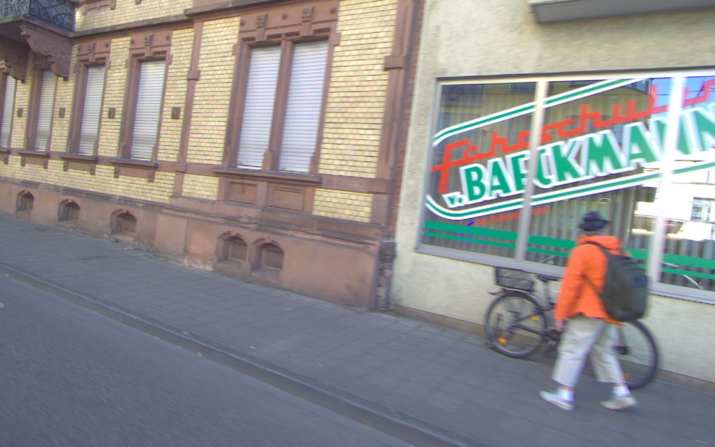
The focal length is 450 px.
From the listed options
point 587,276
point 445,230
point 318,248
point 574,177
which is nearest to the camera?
point 587,276

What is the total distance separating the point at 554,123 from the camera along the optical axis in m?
5.28

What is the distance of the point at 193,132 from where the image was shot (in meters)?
8.48

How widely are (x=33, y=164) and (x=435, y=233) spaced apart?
36.5ft

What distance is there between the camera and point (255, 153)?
7884 millimetres

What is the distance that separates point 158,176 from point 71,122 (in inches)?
151

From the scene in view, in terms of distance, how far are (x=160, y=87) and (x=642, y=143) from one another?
904 cm

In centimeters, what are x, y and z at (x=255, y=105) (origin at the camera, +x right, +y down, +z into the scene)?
(-180, -199, 794)

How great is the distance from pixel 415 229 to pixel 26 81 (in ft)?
40.3

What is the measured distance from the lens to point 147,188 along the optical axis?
9.39m

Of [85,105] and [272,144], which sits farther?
[85,105]

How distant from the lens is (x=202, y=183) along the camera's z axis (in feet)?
27.1

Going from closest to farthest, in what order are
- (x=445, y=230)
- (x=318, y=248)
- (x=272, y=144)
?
(x=445, y=230) < (x=318, y=248) < (x=272, y=144)

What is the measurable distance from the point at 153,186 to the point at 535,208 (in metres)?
7.38

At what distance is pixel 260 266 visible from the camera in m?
7.51

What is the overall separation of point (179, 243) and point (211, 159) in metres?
1.57

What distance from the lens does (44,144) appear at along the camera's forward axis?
1194 centimetres

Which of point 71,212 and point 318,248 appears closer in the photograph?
point 318,248

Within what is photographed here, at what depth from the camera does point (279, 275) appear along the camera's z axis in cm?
699

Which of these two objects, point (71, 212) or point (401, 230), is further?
point (71, 212)

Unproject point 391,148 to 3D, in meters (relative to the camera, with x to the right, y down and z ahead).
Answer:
(0.48, -1.02, 6.26)

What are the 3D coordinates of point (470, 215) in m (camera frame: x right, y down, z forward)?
(1.48, -0.10, 5.81)

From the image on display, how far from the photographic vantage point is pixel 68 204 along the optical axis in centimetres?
1071
